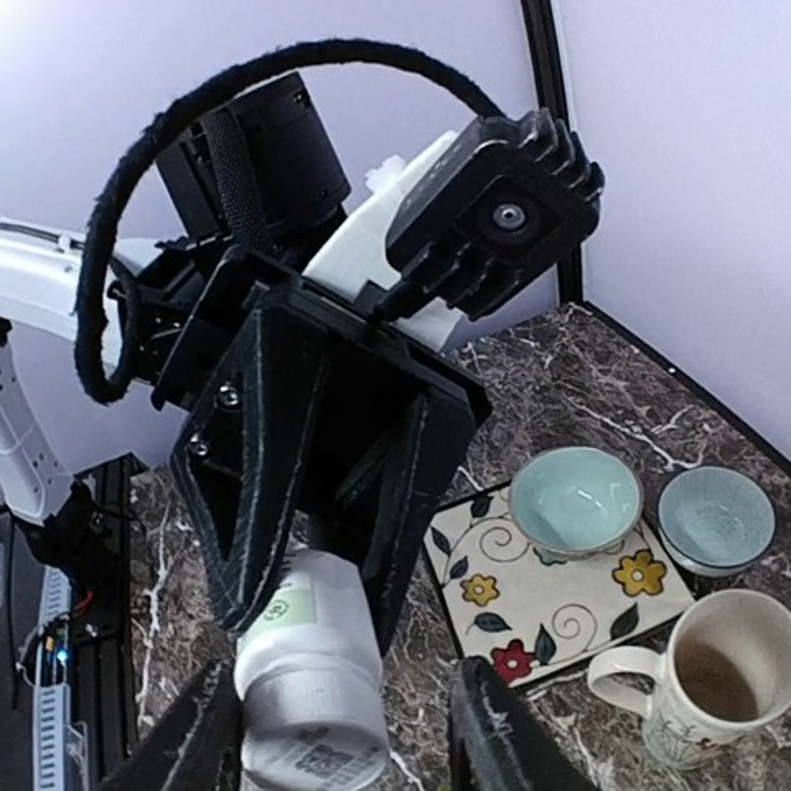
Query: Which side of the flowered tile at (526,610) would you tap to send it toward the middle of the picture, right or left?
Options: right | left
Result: right
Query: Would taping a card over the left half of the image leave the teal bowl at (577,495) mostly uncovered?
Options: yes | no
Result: yes
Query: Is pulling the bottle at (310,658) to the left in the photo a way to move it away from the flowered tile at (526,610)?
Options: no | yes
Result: yes
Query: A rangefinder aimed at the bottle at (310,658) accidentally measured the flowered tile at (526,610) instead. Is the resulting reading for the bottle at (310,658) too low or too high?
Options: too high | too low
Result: too high
